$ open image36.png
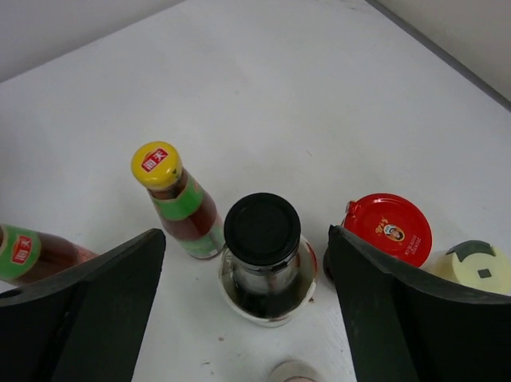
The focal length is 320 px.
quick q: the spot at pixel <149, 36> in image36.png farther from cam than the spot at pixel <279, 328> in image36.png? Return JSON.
{"result": true}
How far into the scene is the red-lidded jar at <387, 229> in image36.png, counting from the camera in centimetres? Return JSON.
{"result_cm": 23.6}
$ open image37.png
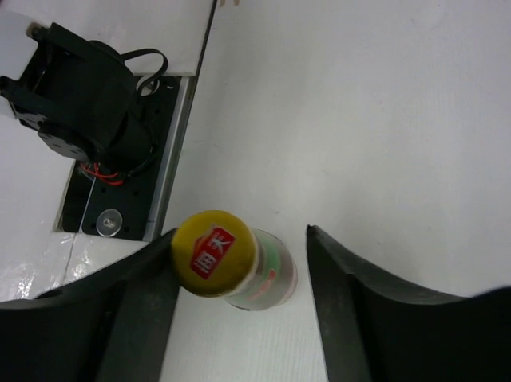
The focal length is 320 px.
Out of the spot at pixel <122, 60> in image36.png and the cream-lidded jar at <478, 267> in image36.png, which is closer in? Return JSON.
{"result": "cream-lidded jar at <478, 267> in image36.png"}
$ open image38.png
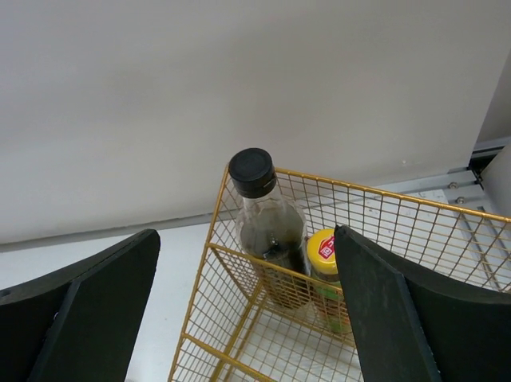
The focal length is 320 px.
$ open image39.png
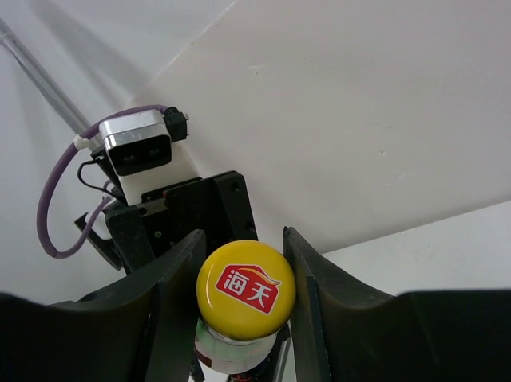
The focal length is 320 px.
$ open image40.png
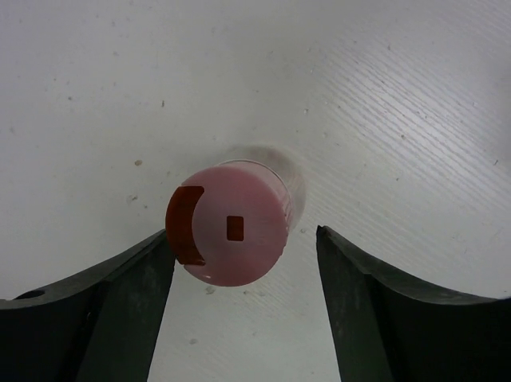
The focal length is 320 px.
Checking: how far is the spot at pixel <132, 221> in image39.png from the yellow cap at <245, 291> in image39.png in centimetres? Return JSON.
{"result_cm": 14.6}
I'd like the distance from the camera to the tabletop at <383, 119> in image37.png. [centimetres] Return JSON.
{"result_cm": 32.4}
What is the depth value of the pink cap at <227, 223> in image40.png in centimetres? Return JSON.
{"result_cm": 11.4}
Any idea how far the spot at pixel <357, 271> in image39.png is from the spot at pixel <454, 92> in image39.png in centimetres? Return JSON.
{"result_cm": 36.5}
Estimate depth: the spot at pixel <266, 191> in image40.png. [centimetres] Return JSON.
{"result_cm": 11.2}
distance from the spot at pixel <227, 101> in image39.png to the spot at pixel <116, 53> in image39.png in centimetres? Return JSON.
{"result_cm": 26.3}
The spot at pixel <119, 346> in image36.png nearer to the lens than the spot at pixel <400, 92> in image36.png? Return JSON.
{"result": true}
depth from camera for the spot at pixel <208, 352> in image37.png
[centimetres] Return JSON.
{"result_cm": 28.3}
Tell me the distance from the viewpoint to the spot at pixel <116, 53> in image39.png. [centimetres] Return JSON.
{"result_cm": 67.0}
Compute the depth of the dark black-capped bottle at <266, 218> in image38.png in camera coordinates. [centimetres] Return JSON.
{"result_cm": 25.1}
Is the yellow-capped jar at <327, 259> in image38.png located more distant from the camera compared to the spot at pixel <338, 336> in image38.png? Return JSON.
{"result": false}
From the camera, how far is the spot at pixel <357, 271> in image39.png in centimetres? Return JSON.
{"result_cm": 62.6}
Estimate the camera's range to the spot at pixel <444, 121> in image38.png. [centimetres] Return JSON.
{"result_cm": 44.0}
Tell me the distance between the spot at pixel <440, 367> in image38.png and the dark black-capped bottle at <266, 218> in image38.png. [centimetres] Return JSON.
{"result_cm": 18.8}
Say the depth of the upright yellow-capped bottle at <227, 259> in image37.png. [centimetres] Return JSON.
{"result_cm": 12.2}
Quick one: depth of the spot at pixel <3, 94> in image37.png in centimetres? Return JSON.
{"result_cm": 20.8}
